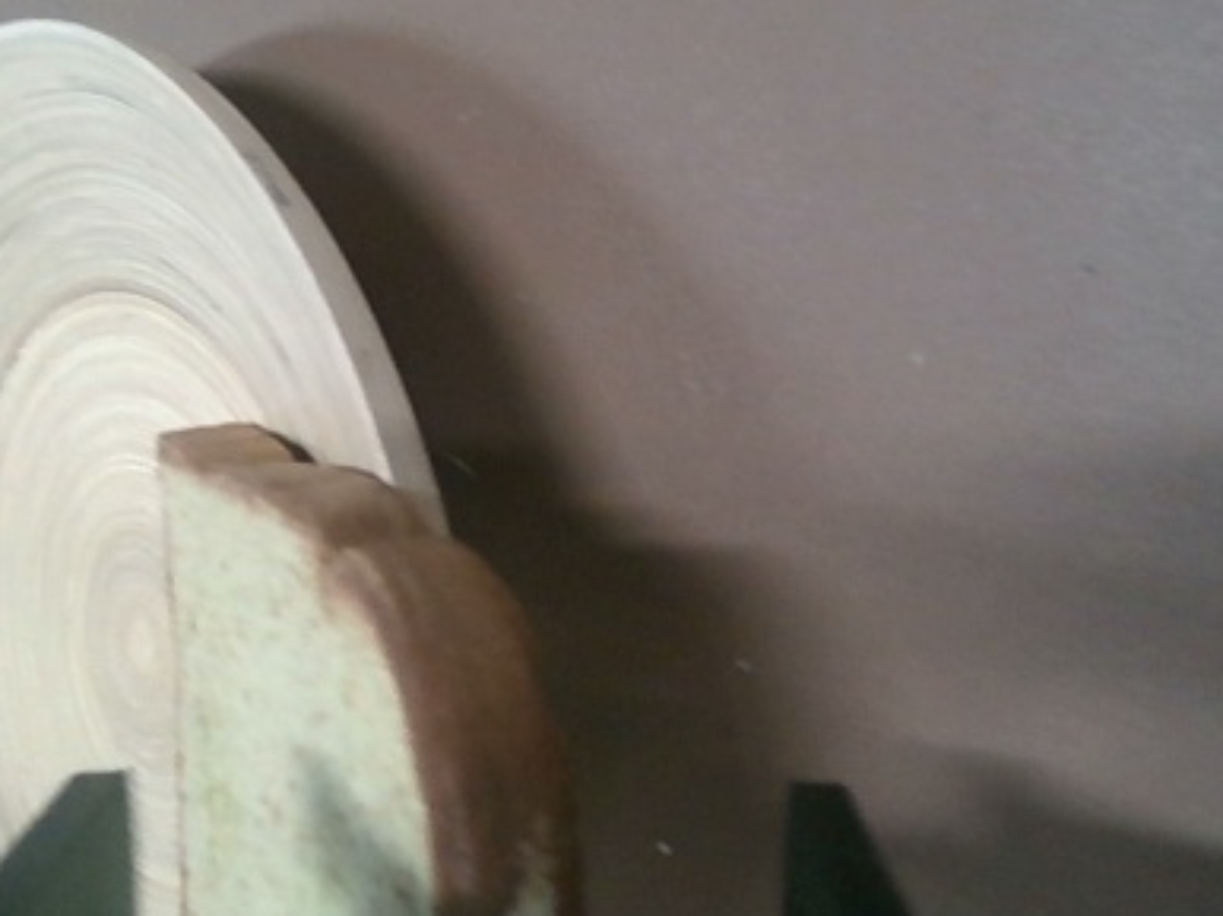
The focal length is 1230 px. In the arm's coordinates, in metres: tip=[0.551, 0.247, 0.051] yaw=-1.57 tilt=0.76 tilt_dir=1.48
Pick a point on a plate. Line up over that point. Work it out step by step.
Plate: pixel (1, 438)
Spot straight below the gripper: (469, 825)
Gap right in the image ~ -0.230 m
Gap up in the image ~ 0.036 m
Image right, in the arm's axes = (cos(yaw), sin(yaw)) = (cos(-1.57), sin(-1.57)) = (0.001, -1.000)
Image up, in the arm's axes = (-sin(yaw), cos(yaw)) = (1.000, 0.001)
Move = gap right * image right + gap up * image up = -0.230 * (0.001, -1.000) + 0.036 * (1.000, 0.001) = (0.036, 0.230) m
New position = tip + move = (0.551, 0.247) + (0.036, 0.230) = (0.587, 0.477) m
Length of the move = sqrt(0.036**2 + 0.230**2) = 0.233 m
Lined up to begin with (within 0.02 m)? 0.233 >= 0.02, so no
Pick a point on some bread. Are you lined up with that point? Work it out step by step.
Bread: pixel (321, 695)
Spot straight below the gripper: (469, 825)
Gap right in the image ~ -0.017 m
Gap up in the image ~ 0.017 m
Image right, in the arm's axes = (cos(yaw), sin(yaw)) = (cos(-1.57), sin(-1.57)) = (0.001, -1.000)
Image up, in the arm's axes = (-sin(yaw), cos(yaw)) = (1.000, 0.001)
Move = gap right * image right + gap up * image up = -0.017 * (0.001, -1.000) + 0.017 * (1.000, 0.001) = (0.017, 0.017) m
New position = tip + move = (0.551, 0.247) + (0.017, 0.017) = (0.568, 0.264) m
Length of the move = sqrt(0.017**2 + 0.017**2) = 0.024 m
Lined up (within 0.02 m)? 0.024 >= 0.02, so no
